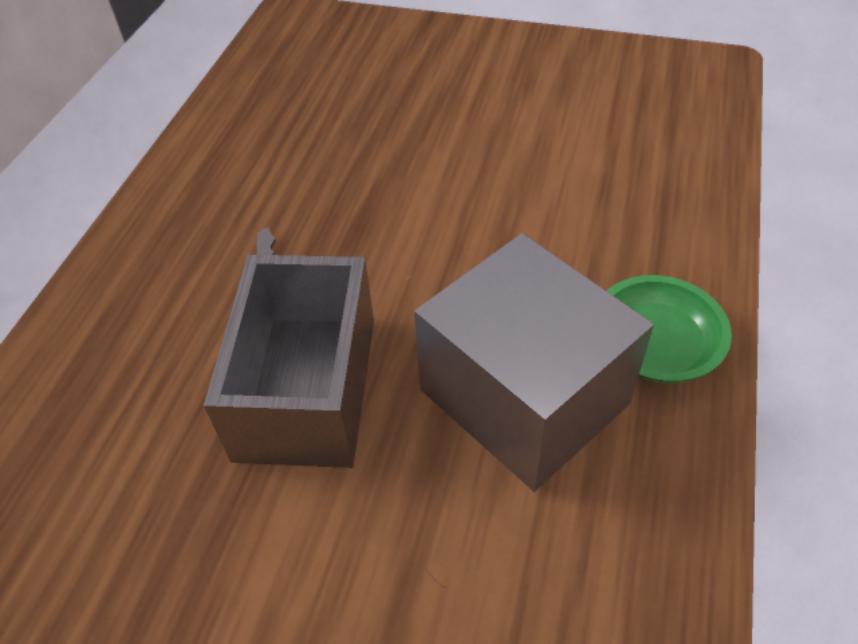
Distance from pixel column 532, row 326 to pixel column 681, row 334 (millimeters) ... 90 mm
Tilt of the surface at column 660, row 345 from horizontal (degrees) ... 0 deg
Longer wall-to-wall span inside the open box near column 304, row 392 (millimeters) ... 63 mm
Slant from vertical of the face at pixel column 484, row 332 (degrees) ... 90 deg
